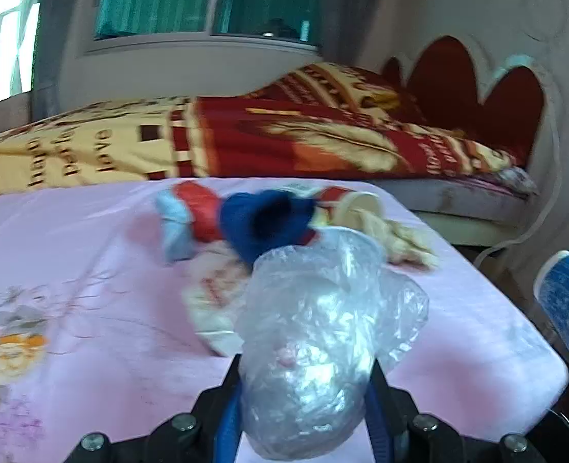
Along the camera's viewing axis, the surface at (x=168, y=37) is 1666 mm out.
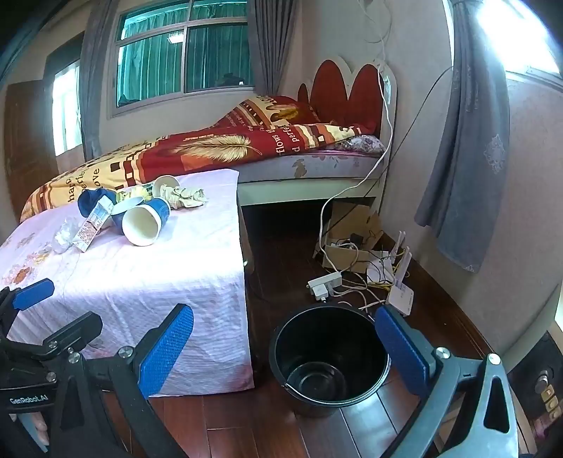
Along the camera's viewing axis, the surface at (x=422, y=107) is 638 mm out.
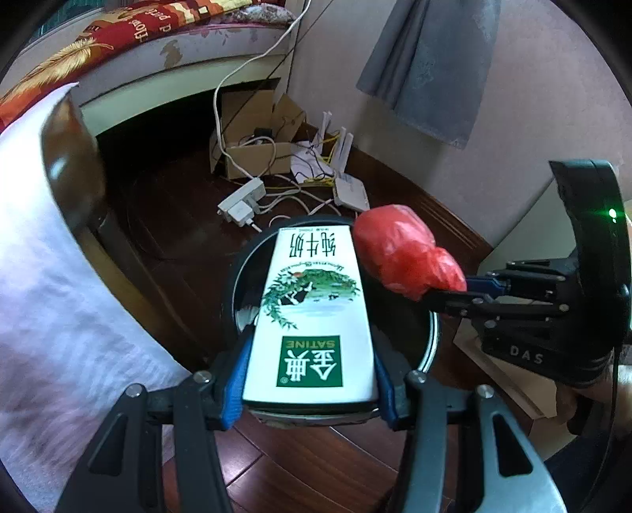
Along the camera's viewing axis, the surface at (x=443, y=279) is 148 mm out.
